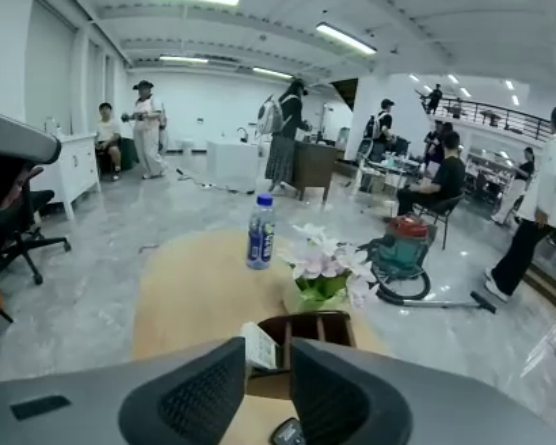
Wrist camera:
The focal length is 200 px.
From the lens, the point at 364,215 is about 2.64 m away.
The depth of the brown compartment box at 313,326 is 0.31 m.
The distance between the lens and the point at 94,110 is 2.73 m.
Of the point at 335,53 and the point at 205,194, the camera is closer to the point at 205,194.
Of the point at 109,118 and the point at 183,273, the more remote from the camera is the point at 109,118.
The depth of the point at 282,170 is 2.69 m.
